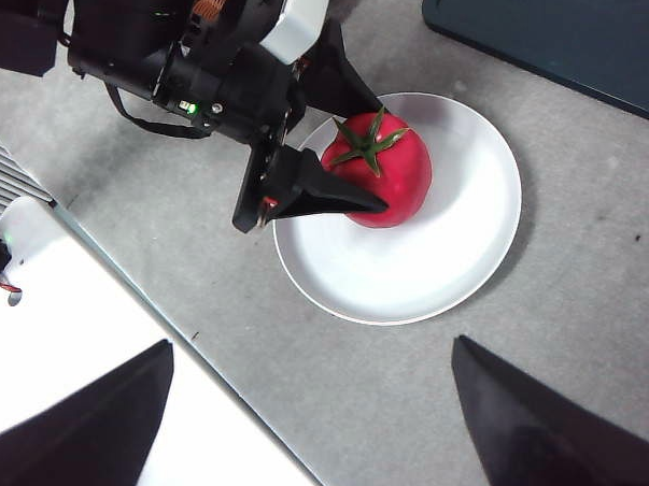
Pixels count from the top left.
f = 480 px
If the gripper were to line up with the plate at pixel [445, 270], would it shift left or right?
Right, as far as I can tell.
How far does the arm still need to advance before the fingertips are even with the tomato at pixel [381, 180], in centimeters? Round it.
The tomato at pixel [381, 180] is 21 centimeters ahead.
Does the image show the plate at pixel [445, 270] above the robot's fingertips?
Yes.
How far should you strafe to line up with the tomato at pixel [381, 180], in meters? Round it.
0.04 meters to the right.
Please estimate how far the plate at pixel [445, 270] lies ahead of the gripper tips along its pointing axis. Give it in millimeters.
Something like 208 millimeters.
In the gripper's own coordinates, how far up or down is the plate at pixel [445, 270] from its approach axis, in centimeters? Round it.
Shift 8 centimeters down.
